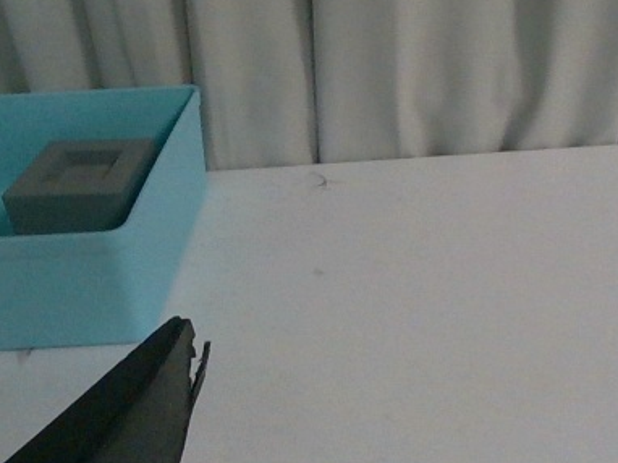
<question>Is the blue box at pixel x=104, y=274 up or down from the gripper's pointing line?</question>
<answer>down</answer>
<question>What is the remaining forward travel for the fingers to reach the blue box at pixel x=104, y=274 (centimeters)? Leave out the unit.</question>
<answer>25.7</answer>
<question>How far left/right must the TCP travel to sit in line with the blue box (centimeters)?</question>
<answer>18.7 to the left</answer>
